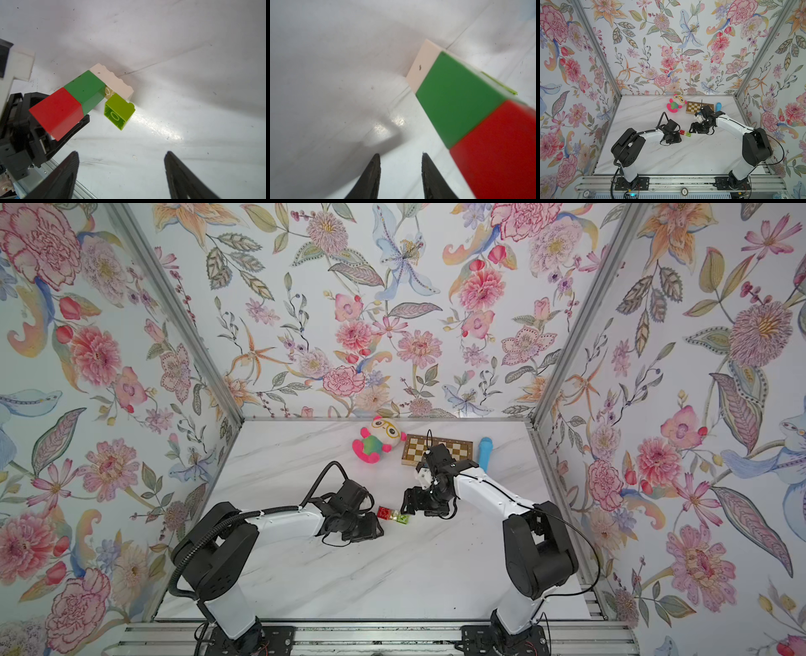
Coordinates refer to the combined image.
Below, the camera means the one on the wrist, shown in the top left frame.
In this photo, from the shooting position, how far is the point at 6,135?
0.106 metres

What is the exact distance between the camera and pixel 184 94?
140mm

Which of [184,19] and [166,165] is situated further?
[184,19]

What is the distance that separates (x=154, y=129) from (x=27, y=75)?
0.556 feet

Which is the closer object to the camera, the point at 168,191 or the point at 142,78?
the point at 142,78

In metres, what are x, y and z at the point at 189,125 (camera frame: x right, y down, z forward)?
(0.069, 0.030, 0.149)

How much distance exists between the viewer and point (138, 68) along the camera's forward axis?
150 mm

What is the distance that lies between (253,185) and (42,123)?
23.5 centimetres

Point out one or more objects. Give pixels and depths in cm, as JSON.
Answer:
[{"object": "lime brick", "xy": [119, 110], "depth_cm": 12.6}]

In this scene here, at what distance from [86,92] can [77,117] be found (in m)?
0.029

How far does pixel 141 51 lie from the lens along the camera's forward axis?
0.143 m

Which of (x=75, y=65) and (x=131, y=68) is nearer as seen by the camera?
(x=131, y=68)

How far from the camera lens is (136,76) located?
6.08 inches

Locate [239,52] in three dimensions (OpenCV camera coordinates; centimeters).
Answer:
(9.9, -4.1, 11.4)

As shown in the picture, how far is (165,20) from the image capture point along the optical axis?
0.413 ft

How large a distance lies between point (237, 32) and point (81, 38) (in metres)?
0.191

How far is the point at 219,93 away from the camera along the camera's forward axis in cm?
12.8

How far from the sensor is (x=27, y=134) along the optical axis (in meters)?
0.123
